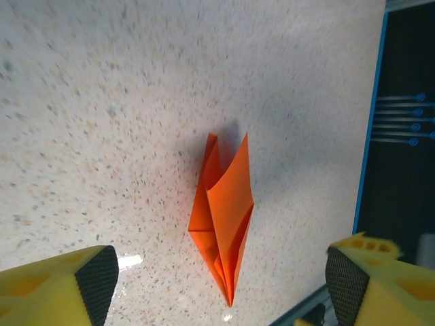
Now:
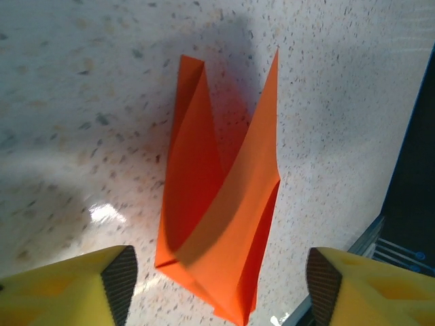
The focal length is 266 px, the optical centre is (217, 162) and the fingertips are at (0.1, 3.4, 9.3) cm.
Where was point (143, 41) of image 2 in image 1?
[196, 127]
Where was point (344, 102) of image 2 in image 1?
[294, 165]
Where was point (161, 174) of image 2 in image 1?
[196, 182]
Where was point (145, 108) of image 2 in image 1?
[194, 151]
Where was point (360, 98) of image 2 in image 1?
[307, 163]
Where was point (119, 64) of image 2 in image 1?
[188, 134]
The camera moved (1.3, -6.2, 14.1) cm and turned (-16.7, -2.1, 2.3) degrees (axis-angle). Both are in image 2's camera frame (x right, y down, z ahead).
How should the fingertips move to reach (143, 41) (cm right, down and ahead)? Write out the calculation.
Match in image 1: (196, 127)
Lens distortion: small
With the camera's turn undone = (196, 127) rotated by (16.7, 2.1, -2.3) degrees = (201, 43)
Parallax in x = 201 - 143 = 58 px
Pixels from centre = 201 - 217 = -16 px
Depth = (focal length * move right - pixels from centre * move ahead) / parallax = (266 * 1.3 - (-16) * 14.1) / 58 = (345.8 - (-225.6)) / 58 = 571.4 / 58 = 9.9 cm
Right of the camera = (x - centre x) * depth / focal length = (143 - 217) * 9.9 / 266 = -2.8 cm
Down from the camera = (y - centre y) * depth / focal length = (41 - 162) * 9.9 / 266 = -4.5 cm
From the fingertips = (right, down, depth) - fingertips = (-2.8, -4.5, 9.9) - (0.1, 3.4, 9.3) = (-2.9, -7.9, 0.6) cm
Between the fingers? no
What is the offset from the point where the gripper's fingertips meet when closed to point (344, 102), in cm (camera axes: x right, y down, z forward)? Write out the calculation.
Match in image 1: (294, 165)
Lens distortion: small
With the camera's turn undone = (294, 165) rotated by (16.7, 2.1, -2.3) degrees = (307, 81)
Parallax in x = 307 - 344 = -37 px
Pixels from centre = 307 - 217 = 90 px
Depth = (focal length * move right - pixels from centre * move ahead) / parallax = (266 * 1.3 - 90 * 14.1) / (-37) = (345.8 - 1269) / (-37) = -923.2 / (-37) = 25.0 cm
Right of the camera ≈ 12.1 cm
Down from the camera ≈ -5.7 cm
From the fingertips = (right, down, depth) - fingertips = (12.1, -5.7, 25.0) - (0.1, 3.4, 9.3) = (12.0, -9.1, 15.7) cm
Between the fingers? no
